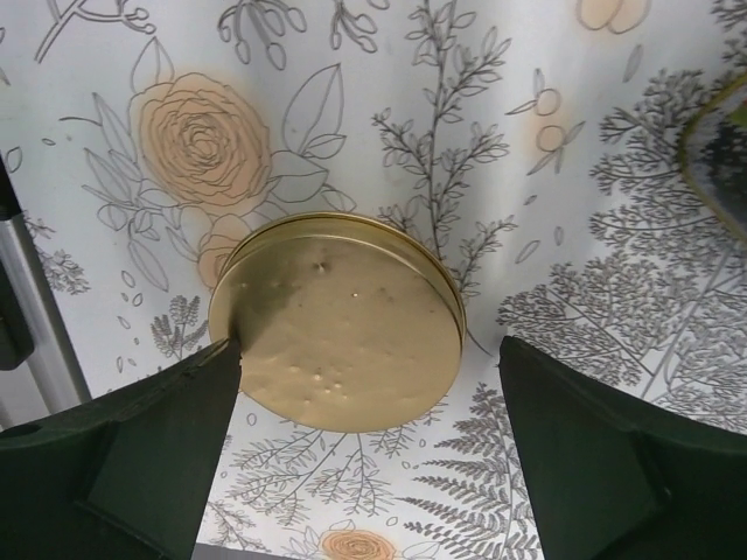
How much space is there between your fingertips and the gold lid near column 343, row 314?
1.9 cm
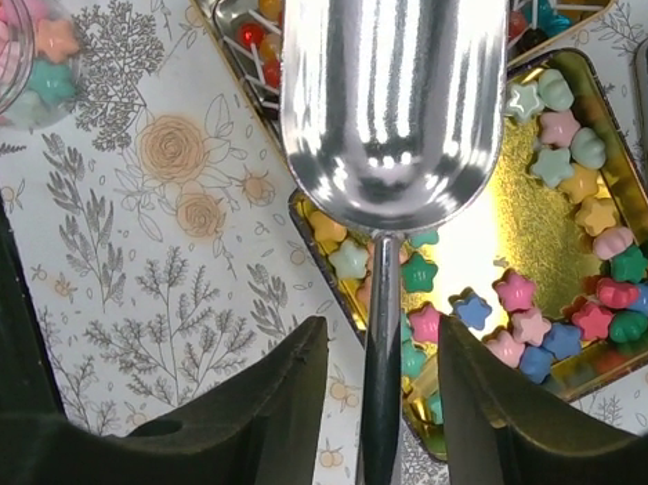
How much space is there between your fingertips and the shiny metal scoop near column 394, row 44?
7.5 cm
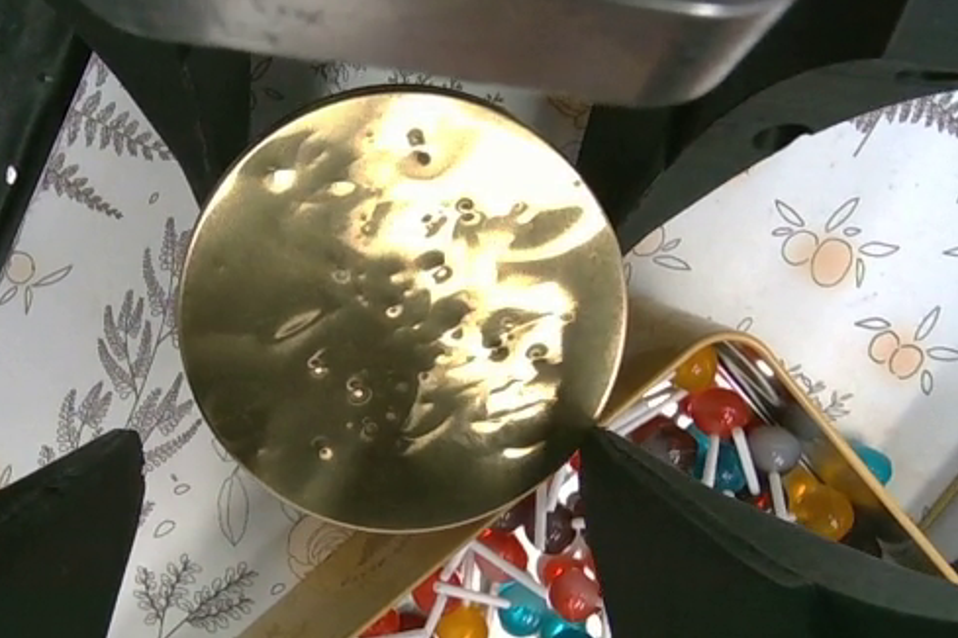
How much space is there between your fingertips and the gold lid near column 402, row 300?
3.1 cm
